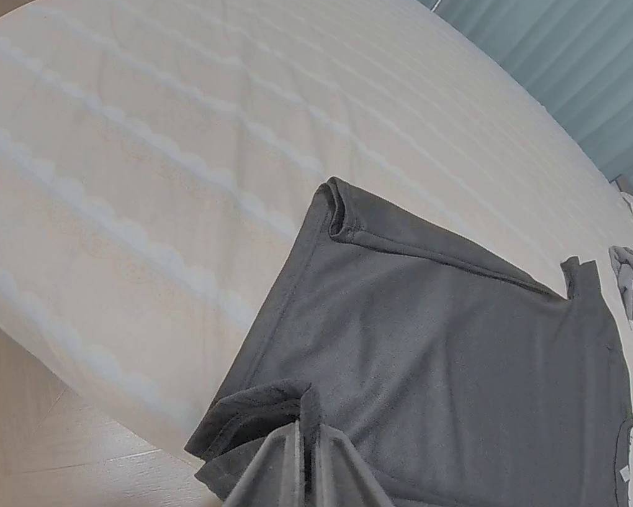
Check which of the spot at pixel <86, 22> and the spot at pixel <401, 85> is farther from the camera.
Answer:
the spot at pixel <401, 85>
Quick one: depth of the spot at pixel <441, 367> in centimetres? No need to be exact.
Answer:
24 cm
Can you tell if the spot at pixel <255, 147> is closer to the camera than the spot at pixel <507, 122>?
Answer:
yes
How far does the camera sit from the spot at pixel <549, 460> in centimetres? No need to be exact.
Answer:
25 cm
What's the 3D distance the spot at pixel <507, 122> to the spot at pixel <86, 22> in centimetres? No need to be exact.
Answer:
80 cm
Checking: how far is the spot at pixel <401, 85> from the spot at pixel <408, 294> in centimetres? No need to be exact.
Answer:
37 cm
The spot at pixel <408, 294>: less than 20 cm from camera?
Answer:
no
